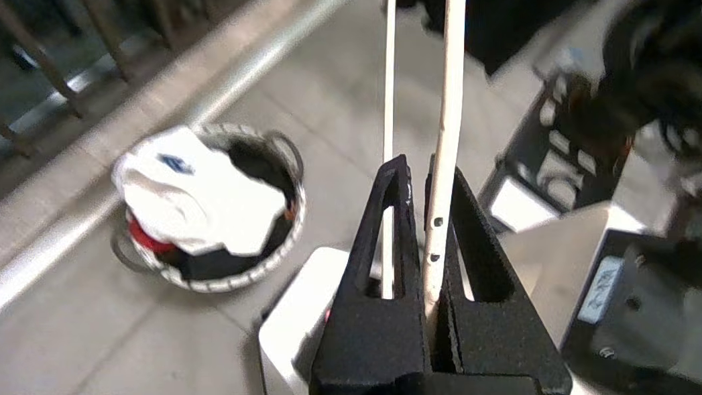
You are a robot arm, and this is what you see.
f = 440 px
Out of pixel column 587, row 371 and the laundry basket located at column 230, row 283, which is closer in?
Pixel column 587, row 371

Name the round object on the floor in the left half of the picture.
It is a laundry basket with clothes in it.

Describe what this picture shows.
A black gripper holds a thin pale rod above a tiled floor, with a round basket of clothes on the left, a railing at the upper left, and blurry dark and pale equipment on the right.

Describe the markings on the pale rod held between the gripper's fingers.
The pale rod has a few small dark spots or holes near the gripper's fingers.

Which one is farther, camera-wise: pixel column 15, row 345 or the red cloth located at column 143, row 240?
Pixel column 15, row 345

